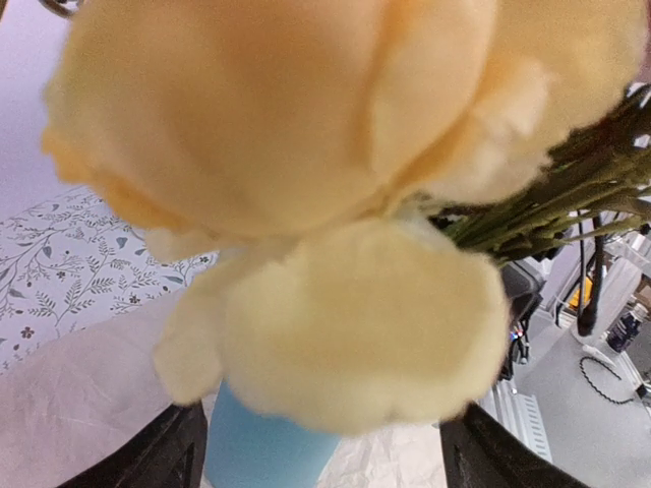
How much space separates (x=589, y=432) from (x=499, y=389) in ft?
0.63

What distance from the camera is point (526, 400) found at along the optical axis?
0.42 meters

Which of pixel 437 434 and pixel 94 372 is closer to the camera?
pixel 94 372

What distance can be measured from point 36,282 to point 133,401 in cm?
22.0

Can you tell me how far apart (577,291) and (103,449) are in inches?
35.95

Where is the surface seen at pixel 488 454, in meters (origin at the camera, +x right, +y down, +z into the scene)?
(0.038, 0.049, 0.062)

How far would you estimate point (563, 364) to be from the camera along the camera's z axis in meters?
0.52

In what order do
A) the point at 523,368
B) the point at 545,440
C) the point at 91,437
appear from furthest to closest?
the point at 523,368 → the point at 545,440 → the point at 91,437

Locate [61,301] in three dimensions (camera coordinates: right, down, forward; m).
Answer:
(-0.311, 0.074, 0.329)

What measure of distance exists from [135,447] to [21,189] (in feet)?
1.91

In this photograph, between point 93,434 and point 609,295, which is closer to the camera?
point 93,434

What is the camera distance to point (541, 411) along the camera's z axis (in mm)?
402

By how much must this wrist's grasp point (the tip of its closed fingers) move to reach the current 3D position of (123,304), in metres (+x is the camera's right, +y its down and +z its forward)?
(-0.240, 0.026, 0.273)

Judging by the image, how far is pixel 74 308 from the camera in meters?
0.33

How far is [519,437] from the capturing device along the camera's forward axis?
1.153 ft

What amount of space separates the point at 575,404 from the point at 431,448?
1.126 ft

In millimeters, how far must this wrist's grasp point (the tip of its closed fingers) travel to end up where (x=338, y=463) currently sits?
228

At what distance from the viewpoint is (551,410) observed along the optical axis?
1.336ft

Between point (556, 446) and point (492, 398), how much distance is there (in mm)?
127

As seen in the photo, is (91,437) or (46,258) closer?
(91,437)

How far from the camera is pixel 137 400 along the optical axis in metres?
0.27

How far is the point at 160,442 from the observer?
0.213 feet

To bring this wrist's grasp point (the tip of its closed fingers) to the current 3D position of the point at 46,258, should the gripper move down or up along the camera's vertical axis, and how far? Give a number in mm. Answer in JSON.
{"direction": "up", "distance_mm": 26}

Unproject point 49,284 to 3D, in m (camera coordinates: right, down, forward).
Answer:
(-0.343, 0.056, 0.340)

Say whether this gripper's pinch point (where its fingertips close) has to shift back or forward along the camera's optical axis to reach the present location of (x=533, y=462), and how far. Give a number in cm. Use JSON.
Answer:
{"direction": "back", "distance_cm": 4.0}

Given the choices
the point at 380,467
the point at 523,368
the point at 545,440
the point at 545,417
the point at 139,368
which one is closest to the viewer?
the point at 380,467

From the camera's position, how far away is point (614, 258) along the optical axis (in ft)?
1.87
